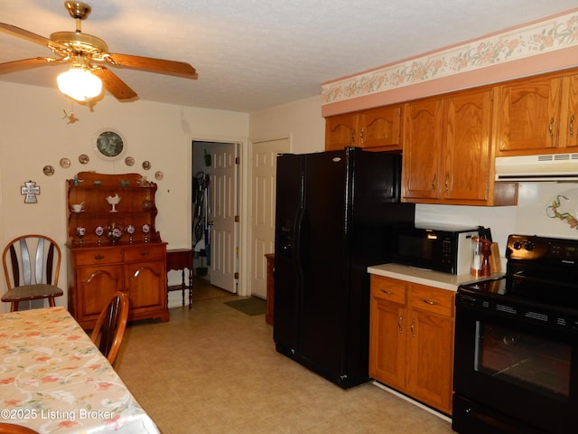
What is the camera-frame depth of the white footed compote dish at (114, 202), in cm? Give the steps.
Edge pixels: (110, 195), (116, 212)
True size across the view ≈ 18.6 cm
Size in the image = √((116 - 110)² + (212 - 195)²) = 18 px
Focal length ≈ 430 px
Distance from the camera = focal length · true size / size in the image = 430 · 18.6 / 18 = 444.3 cm
